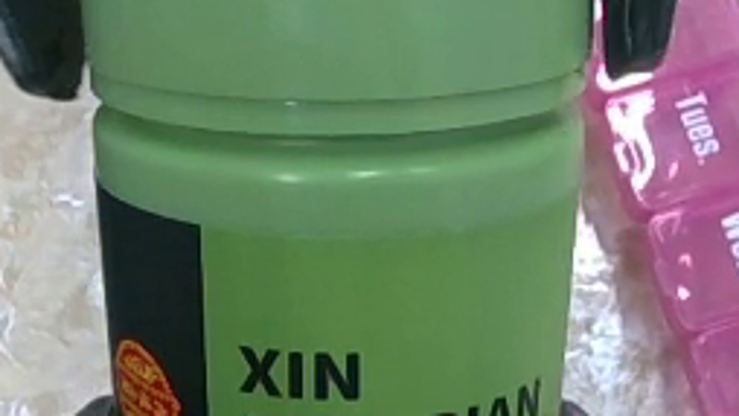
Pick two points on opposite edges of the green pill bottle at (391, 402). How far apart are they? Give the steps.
Actual size ~ 4.5 cm
Endpoints: (117, 402), (560, 402)
Apparent size = 560 - 117 = 443 px
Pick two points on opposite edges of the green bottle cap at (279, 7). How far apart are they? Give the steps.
Actual size ~ 4.5 cm
Endpoints: (85, 7), (589, 7)
Apparent size = 589 - 85 = 504 px
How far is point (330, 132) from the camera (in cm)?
9.4
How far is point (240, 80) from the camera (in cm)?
9.3
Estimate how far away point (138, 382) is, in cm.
11.2
